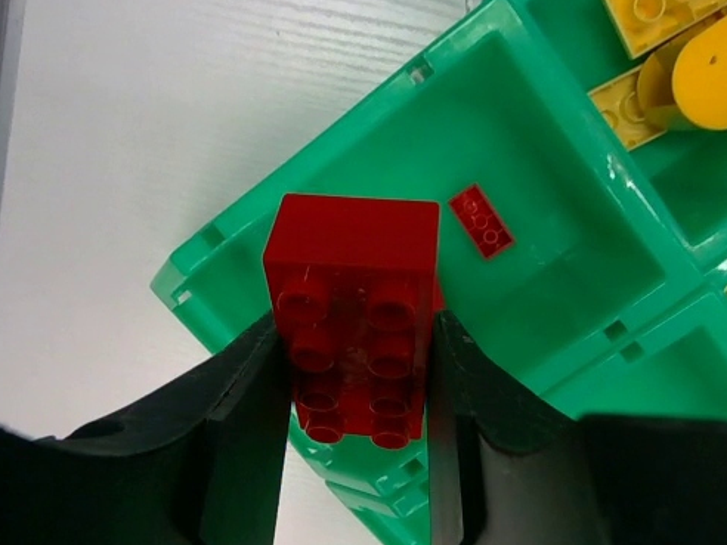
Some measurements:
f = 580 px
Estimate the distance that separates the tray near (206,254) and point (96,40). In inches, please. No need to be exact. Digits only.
5
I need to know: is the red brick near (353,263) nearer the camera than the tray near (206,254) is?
yes
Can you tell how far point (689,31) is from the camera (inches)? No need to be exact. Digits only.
9
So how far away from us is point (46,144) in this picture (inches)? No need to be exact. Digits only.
11
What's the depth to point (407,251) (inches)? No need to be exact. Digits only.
4
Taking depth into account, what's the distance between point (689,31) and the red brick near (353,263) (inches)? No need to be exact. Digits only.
8
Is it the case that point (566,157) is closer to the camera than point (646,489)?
no
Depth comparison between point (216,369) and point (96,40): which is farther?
point (96,40)
